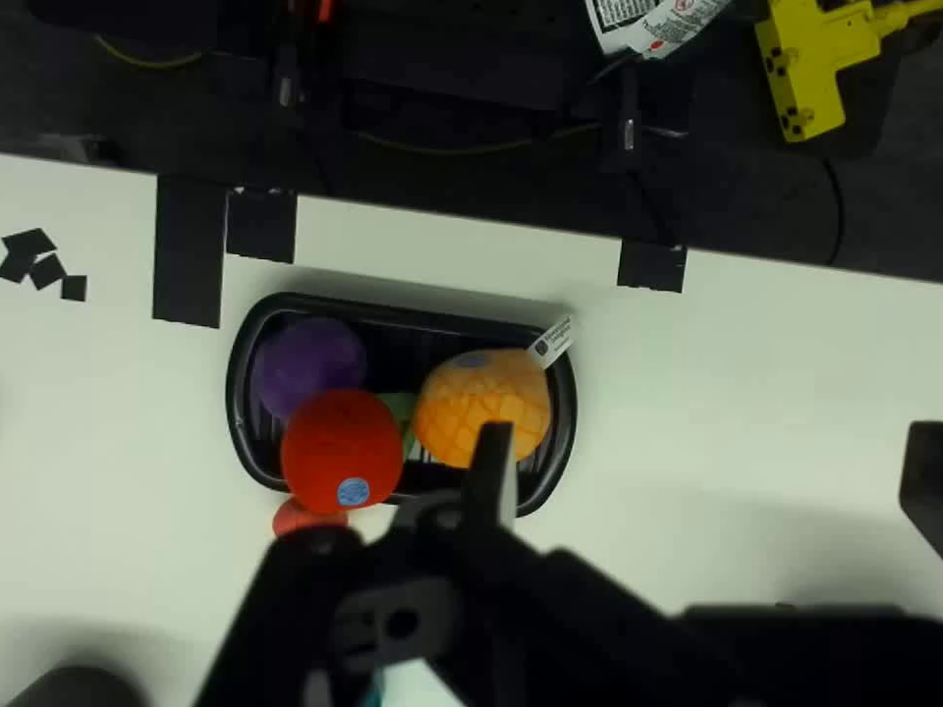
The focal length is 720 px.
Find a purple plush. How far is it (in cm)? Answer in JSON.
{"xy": [311, 359], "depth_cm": 49.1}
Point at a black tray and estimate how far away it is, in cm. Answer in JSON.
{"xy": [412, 340], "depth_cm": 53.7}
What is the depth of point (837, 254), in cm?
135.2
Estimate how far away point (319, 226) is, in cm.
52.9
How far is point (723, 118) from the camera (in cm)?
51.6
